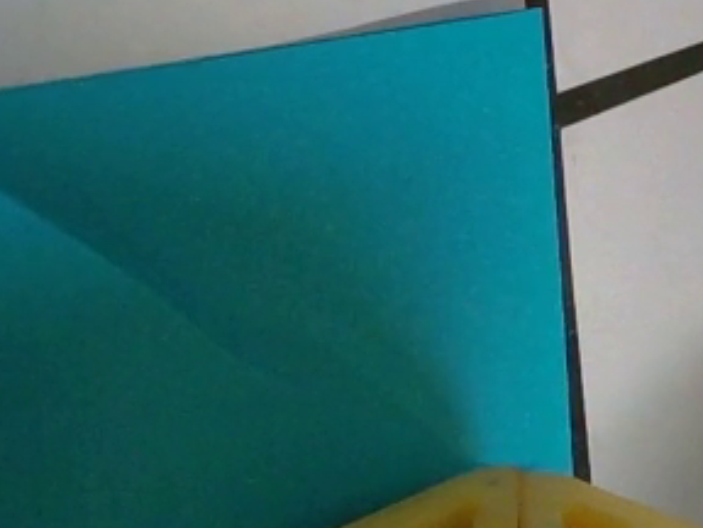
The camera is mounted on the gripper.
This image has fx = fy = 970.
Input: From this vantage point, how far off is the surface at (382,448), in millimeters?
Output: roughly 87 mm
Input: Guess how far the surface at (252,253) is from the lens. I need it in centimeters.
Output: roughly 7.7 cm
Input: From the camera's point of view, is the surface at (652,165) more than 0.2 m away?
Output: no
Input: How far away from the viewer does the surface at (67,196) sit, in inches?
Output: roughly 2.6 in
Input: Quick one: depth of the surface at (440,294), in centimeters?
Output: roughly 9.2 cm
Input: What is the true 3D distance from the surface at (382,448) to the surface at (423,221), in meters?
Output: roughly 0.020 m
